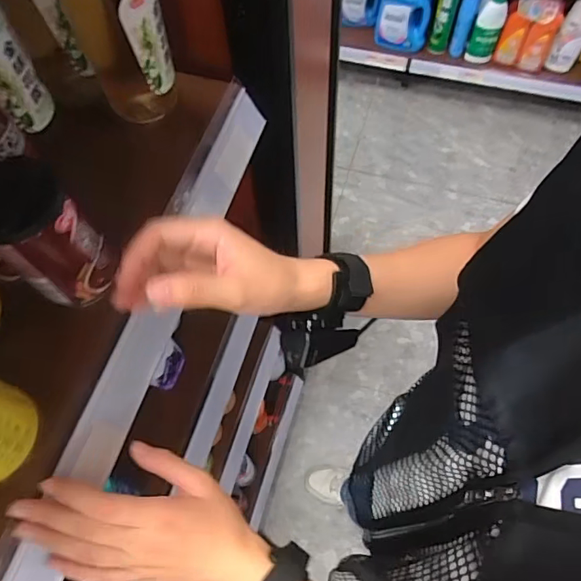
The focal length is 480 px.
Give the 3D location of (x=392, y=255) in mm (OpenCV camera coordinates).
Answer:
(88, -27, 414)

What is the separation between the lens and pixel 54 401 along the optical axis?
0.399m

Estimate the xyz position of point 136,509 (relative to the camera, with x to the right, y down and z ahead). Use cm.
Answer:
(-10.4, 14.9, 31.0)

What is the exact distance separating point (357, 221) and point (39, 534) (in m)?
1.435

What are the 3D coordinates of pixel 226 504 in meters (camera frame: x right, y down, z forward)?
(-0.048, 0.164, 0.349)

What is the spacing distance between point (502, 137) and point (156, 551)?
1.682 m

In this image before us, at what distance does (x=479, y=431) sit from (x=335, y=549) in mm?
1073

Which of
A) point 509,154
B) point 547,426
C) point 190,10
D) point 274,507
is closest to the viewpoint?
point 547,426

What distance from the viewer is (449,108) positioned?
5.529 ft

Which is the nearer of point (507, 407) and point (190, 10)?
point (507, 407)

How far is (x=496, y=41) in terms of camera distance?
5.011 ft

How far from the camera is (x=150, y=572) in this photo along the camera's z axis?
321 millimetres

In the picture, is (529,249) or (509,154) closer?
(529,249)

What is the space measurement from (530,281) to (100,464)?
32.3 cm

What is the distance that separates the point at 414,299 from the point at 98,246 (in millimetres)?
264

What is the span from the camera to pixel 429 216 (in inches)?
63.31

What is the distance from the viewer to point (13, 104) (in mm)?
414

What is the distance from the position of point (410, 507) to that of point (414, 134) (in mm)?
1527

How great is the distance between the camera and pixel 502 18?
1.465 metres

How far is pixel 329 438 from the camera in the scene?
1.310m

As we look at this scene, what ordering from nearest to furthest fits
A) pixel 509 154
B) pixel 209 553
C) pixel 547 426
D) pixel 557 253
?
1. pixel 547 426
2. pixel 557 253
3. pixel 209 553
4. pixel 509 154

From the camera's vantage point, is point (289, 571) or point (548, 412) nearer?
point (548, 412)

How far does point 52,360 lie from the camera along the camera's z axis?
404 mm
